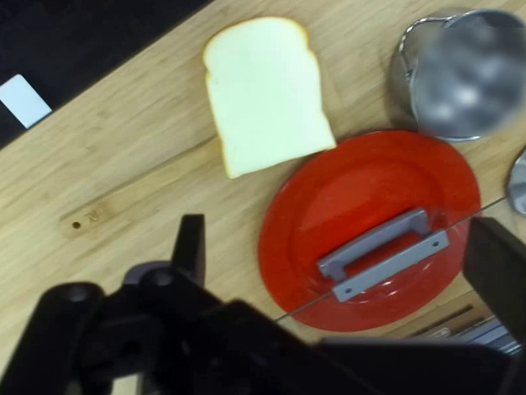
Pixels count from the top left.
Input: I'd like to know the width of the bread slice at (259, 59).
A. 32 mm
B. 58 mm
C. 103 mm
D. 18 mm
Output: C.
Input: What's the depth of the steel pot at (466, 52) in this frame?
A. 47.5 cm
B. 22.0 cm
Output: A.
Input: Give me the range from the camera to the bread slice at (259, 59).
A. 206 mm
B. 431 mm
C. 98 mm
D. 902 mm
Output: B.
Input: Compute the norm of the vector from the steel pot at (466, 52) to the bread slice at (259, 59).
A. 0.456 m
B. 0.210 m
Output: B.
